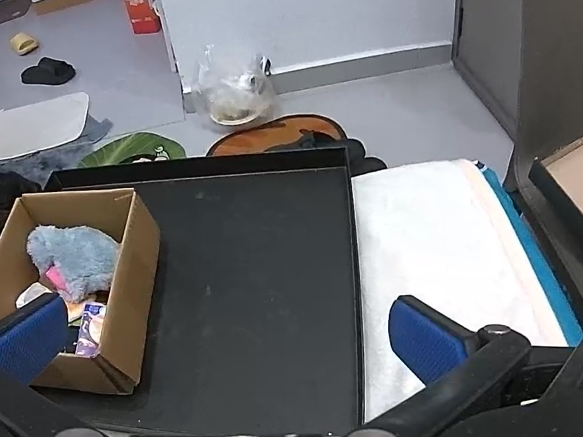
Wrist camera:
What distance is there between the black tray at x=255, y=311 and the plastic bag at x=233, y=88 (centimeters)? 96.9 centimeters
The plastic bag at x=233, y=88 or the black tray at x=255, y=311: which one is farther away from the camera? the plastic bag
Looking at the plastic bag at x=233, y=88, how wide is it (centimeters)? 23.3 centimeters
